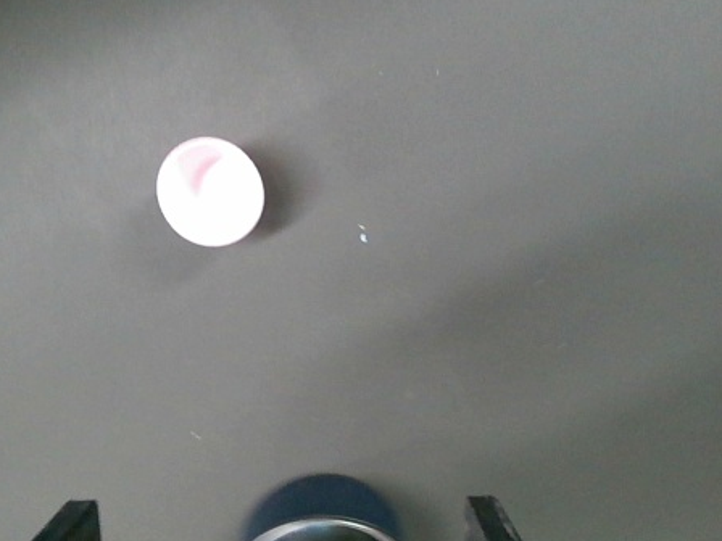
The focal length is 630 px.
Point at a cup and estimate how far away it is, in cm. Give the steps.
Pixel: (210, 190)
Edges: (210, 137), (210, 247)
Size in the image = 247 - 137 = 110 px
True size: about 8.0 cm
Distance from the camera = focal length * true size / size in the image = 630 * 8.0 / 110 = 45.8 cm
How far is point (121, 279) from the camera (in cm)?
54.7
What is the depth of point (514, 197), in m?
0.55
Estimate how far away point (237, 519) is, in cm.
60.4
